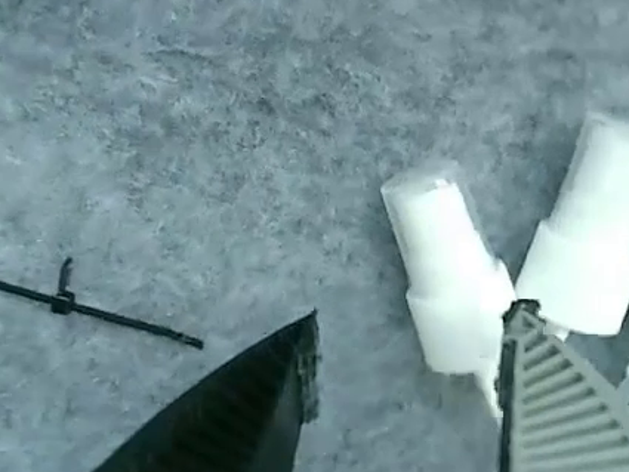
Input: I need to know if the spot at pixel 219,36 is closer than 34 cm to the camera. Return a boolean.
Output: True
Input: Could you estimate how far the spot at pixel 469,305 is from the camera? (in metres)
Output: Looks like 0.134 m.
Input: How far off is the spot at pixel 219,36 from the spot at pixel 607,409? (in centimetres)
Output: Around 10.3 cm.
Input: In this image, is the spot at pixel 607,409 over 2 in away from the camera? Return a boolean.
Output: True
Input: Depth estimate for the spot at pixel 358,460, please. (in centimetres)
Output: It's about 17.0 cm away.
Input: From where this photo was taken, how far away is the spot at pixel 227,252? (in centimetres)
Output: The camera is 15.6 cm from the spot at pixel 227,252.
